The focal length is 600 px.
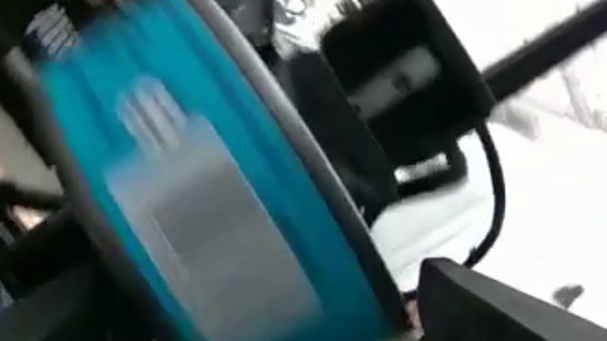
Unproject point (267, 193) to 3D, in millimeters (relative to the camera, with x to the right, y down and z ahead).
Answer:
(-5, 3, 86)

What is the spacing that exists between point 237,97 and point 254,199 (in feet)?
0.05

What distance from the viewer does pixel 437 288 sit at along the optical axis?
103 mm

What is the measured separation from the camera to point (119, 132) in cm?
8.7

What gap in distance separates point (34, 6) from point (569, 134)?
2.96 m

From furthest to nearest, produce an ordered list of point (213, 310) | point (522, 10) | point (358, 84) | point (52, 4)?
1. point (522, 10)
2. point (52, 4)
3. point (358, 84)
4. point (213, 310)

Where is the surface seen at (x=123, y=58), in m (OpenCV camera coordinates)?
(-0.028, -0.018, 0.091)

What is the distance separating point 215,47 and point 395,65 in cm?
14.5

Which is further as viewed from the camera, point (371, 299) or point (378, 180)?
point (378, 180)

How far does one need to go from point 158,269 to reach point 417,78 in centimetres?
16.3

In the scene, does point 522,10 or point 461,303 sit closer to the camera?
point 461,303

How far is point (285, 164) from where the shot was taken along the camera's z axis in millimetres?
87

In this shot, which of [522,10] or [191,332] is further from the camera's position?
[522,10]

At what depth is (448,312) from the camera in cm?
9.8

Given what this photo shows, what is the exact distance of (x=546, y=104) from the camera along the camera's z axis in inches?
124.57

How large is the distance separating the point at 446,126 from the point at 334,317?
0.493ft

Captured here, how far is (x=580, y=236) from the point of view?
2710 millimetres

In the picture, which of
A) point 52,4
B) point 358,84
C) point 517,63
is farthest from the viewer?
point 517,63

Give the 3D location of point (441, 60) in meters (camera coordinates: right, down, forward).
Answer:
(0.048, -0.039, 0.224)

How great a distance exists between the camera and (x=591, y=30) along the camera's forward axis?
66.1cm

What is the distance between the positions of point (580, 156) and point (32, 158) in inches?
105.90

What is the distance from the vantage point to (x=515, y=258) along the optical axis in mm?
2737

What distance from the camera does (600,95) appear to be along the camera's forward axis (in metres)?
2.92
